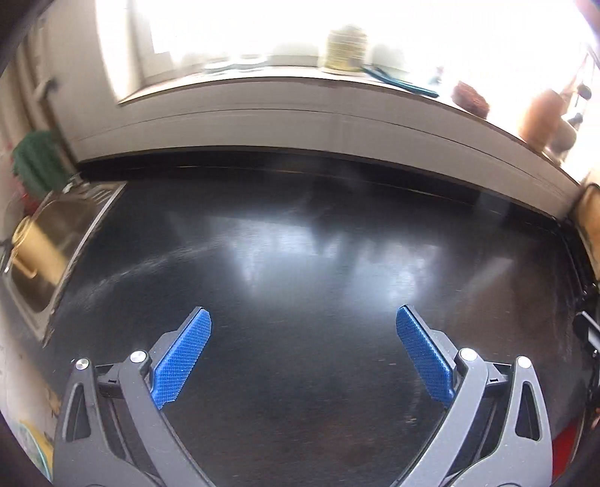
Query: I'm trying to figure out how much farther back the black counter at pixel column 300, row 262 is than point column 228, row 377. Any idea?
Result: 89 mm
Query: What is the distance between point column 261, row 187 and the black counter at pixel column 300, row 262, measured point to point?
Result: 160 mm
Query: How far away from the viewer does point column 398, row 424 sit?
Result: 174 mm
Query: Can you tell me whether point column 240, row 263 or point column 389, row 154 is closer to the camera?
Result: Point column 240, row 263
